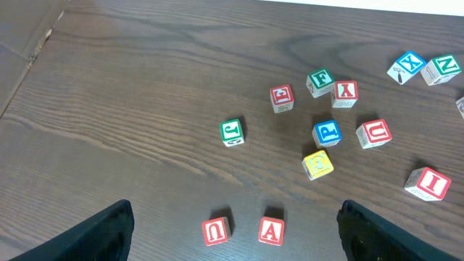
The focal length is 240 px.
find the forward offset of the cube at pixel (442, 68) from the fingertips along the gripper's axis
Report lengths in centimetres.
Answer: 26.5
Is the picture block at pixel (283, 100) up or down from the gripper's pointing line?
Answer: down
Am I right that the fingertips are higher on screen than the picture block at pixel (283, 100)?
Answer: no
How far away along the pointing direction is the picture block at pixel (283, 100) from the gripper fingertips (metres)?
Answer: 0.268
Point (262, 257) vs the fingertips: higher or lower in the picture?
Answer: lower
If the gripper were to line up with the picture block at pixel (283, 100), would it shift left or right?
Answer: right
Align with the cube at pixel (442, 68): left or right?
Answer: right
